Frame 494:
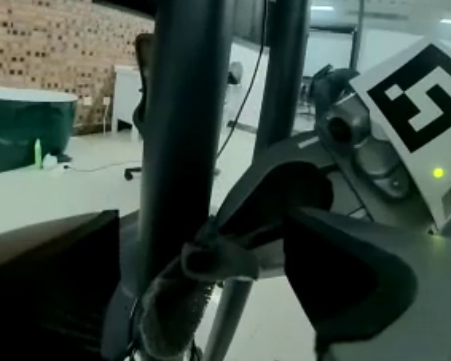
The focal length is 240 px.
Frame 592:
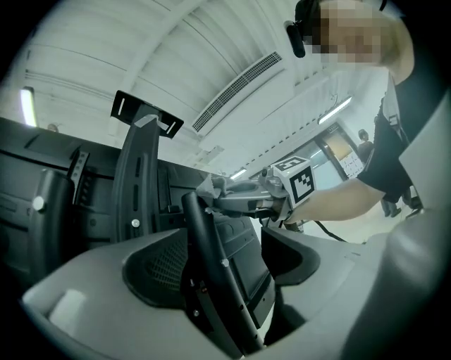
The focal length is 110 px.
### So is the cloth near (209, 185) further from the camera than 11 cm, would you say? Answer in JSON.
{"value": true}

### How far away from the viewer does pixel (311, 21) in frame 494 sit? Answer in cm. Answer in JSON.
{"value_cm": 306}

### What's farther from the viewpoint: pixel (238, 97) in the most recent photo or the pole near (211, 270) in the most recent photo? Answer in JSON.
{"value": "pixel (238, 97) in the most recent photo"}

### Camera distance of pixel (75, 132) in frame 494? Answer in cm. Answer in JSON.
{"value_cm": 234}

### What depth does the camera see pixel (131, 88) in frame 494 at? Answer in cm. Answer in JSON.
{"value_cm": 246}

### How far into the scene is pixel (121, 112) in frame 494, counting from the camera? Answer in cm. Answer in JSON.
{"value_cm": 263}

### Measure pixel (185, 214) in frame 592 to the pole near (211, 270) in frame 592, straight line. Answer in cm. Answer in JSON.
{"value_cm": 11}

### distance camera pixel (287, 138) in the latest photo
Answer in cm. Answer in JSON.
{"value_cm": 288}

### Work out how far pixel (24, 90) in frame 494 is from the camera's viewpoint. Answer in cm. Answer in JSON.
{"value_cm": 164}

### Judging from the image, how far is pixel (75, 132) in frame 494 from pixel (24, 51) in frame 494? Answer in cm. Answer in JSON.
{"value_cm": 102}

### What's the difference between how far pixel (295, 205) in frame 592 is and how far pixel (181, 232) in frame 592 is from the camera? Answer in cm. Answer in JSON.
{"value_cm": 8}

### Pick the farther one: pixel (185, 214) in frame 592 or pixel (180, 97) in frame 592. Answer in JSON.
{"value": "pixel (180, 97) in frame 592"}

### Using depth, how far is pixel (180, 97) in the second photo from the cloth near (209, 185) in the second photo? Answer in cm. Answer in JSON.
{"value_cm": 150}

